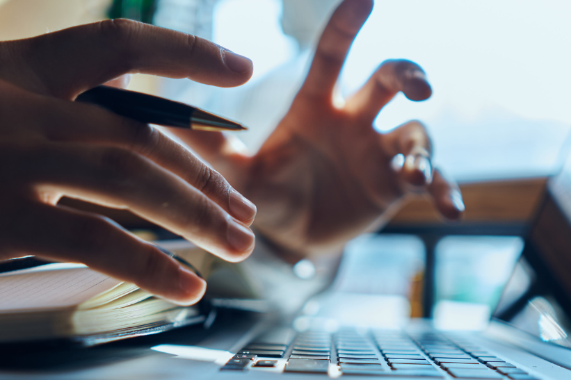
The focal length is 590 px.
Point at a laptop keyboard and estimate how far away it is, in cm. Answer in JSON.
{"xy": [378, 356], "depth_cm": 22.7}
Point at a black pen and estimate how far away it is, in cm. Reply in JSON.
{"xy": [156, 110], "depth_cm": 20.4}
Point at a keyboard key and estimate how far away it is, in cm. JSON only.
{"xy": [475, 374], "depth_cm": 20.0}
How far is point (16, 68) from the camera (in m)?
0.200
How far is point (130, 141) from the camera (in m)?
0.204
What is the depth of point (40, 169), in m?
0.190
